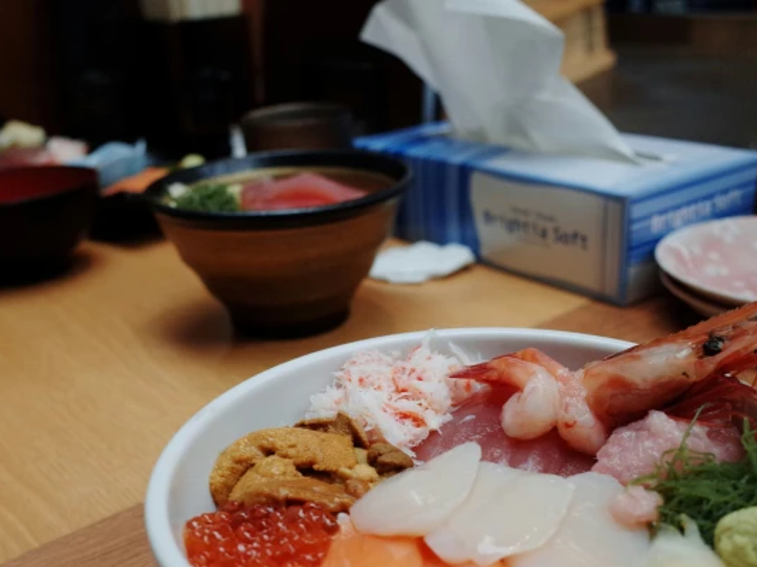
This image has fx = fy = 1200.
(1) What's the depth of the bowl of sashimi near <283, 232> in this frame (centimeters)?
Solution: Around 59.7 cm.
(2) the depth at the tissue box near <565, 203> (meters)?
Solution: That's 0.656 m.
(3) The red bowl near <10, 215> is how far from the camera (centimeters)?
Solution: That's 74.2 cm.
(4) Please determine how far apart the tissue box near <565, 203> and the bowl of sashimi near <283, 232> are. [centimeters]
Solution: Roughly 16.4 cm in a straight line.
